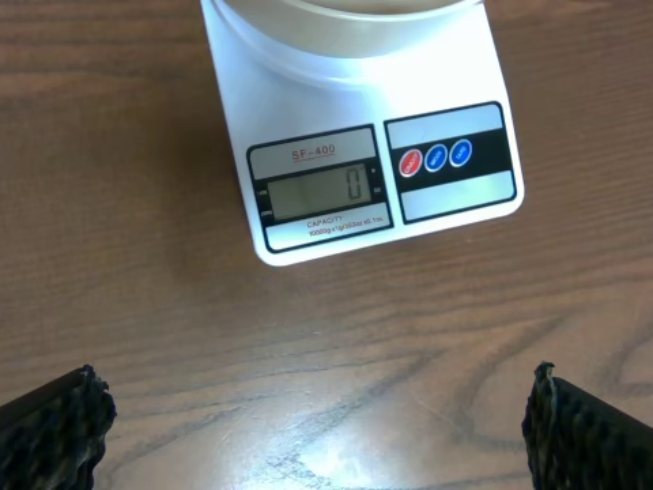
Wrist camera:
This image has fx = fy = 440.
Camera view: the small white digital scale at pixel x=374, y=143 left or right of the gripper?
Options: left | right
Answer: right
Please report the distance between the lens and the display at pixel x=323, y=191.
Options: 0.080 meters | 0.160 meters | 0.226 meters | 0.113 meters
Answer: 0.226 meters
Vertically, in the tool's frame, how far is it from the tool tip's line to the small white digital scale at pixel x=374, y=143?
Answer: up: 0.019 meters
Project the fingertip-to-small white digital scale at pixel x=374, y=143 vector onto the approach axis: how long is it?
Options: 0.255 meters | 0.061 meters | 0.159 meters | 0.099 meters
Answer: 0.159 meters
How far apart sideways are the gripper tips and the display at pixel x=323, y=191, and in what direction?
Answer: right: 0.001 meters
